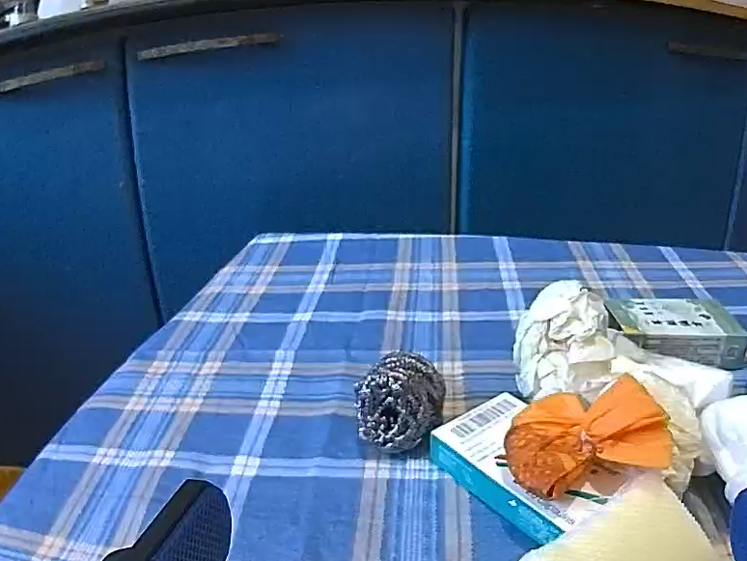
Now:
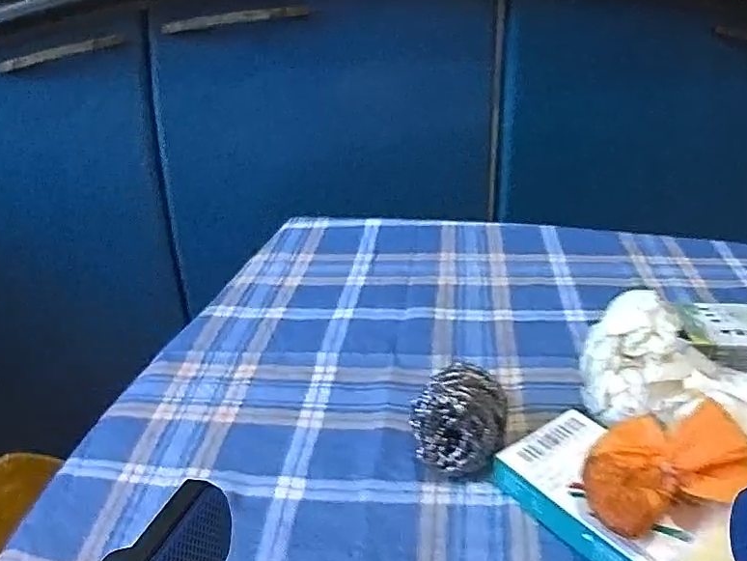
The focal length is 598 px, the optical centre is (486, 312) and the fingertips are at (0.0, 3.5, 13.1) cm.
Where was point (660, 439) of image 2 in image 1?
[579, 412]
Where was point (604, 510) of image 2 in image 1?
[523, 473]
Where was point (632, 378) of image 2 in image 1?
[558, 360]
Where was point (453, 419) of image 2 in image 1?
[390, 398]
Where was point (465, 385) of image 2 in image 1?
[402, 368]
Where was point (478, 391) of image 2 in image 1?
[413, 373]
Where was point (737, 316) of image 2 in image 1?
[671, 309]
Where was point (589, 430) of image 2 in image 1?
[517, 408]
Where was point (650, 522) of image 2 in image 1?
[565, 484]
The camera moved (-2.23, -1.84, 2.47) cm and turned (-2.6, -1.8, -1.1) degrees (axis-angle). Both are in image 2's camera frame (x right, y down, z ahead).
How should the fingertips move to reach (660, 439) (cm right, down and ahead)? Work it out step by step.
In image 1: (579, 412)
Lens distortion: too large to triangulate
Estimated depth ≈ 22.4 cm
Right of the camera ≈ 6.9 cm
Down from the camera ≈ 5.0 cm
Offset = (right, down, depth) - fingertips = (6.9, 5.0, 22.4) - (0.0, 3.5, 13.1) = (6.9, 1.5, 9.3) cm
Between the fingers? no
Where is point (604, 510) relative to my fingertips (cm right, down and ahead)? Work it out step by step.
In image 1: (523, 473)
Lens distortion: too large to triangulate
Estimated depth ≈ 20.3 cm
Right of the camera ≈ 4.3 cm
Down from the camera ≈ 7.1 cm
Offset = (right, down, depth) - fingertips = (4.3, 7.1, 20.3) - (0.0, 3.5, 13.1) = (4.3, 3.6, 7.2) cm
Between the fingers? no
